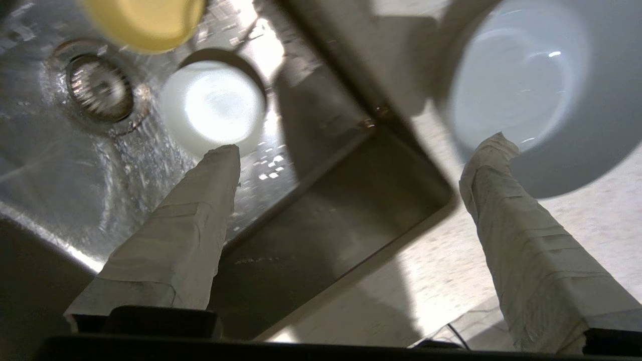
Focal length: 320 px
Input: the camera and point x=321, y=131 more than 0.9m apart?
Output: no
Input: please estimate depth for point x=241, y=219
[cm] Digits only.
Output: 49.1
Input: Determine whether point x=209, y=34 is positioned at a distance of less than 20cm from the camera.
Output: no
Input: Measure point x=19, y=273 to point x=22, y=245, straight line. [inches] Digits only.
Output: 1.8
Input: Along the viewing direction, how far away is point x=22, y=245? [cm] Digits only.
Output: 46.3
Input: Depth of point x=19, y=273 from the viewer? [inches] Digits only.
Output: 17.3
